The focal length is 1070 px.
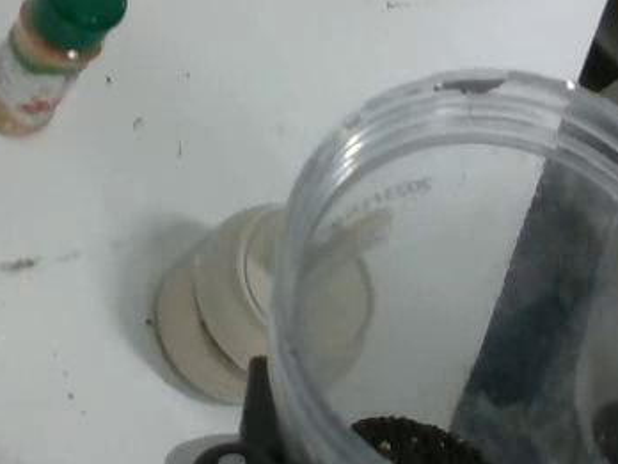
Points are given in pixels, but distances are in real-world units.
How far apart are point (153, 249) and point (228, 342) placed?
0.304 feet

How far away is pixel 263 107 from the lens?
604mm

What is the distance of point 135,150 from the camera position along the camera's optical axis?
544mm

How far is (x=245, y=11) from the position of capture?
62.5 centimetres

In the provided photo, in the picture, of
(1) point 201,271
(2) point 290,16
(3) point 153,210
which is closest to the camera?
(1) point 201,271

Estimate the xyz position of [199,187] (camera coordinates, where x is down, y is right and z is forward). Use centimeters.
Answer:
(-2.3, -5.7, 55.7)

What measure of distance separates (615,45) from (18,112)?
108.8 cm

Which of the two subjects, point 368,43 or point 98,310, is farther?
point 368,43

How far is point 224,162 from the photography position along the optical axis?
572 mm

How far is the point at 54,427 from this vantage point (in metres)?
0.46

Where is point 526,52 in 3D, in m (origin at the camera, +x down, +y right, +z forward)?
(-0.124, 0.150, 0.754)

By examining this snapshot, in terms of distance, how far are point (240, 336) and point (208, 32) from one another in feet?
0.72

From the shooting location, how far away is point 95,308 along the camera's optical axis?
0.50 meters

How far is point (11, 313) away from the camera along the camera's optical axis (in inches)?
18.63

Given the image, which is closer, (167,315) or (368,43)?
(167,315)

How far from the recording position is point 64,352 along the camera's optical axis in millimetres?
479

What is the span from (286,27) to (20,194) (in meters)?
0.21

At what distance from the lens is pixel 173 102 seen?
57.0 cm

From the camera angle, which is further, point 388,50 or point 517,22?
point 517,22

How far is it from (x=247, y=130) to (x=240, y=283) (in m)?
0.16

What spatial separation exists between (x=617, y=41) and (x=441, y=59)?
0.80 meters

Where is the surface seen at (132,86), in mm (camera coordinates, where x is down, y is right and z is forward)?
(-76, -92, 559)

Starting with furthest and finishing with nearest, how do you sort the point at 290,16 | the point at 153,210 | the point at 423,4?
1. the point at 423,4
2. the point at 290,16
3. the point at 153,210
